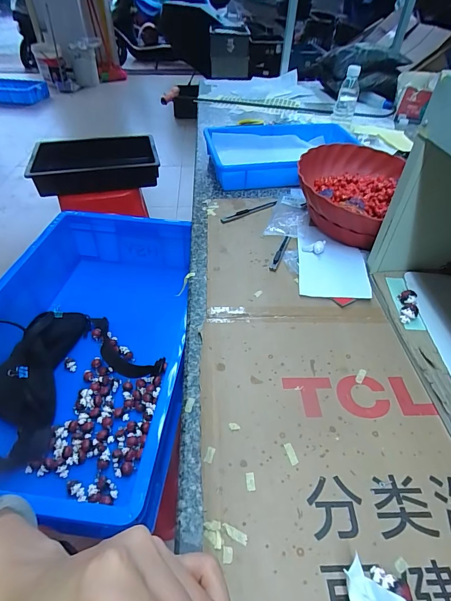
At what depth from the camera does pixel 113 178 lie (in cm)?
126.1

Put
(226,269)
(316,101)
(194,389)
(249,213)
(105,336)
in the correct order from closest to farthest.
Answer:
(194,389), (226,269), (249,213), (105,336), (316,101)

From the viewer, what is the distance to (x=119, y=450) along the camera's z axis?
0.578 m

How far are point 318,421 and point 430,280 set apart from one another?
30.3cm

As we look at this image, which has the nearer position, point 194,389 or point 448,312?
point 194,389

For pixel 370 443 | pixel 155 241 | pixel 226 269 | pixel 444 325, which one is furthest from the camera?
pixel 155 241

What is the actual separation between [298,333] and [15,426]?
51.4 centimetres

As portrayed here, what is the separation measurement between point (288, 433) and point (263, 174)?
1.866 ft

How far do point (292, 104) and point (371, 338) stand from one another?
1.184m

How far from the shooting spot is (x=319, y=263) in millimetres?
551

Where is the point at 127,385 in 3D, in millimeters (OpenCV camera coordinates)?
(-191, 168, 663)

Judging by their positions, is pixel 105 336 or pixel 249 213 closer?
pixel 249 213

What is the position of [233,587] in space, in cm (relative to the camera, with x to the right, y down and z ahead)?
(0.6, 22.7, 26.7)

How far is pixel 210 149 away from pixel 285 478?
0.798 metres

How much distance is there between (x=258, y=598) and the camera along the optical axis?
26.2 cm

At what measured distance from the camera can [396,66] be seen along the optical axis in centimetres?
139.6

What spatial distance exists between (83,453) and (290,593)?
424 mm

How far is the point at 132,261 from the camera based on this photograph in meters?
0.956

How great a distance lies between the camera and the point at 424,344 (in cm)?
43.0

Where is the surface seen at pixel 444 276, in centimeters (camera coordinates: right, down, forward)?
(33.7, -3.7, 52.0)

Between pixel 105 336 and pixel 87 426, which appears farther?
pixel 105 336

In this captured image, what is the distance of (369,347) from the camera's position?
1.455 feet

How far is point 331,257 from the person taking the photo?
0.560 metres
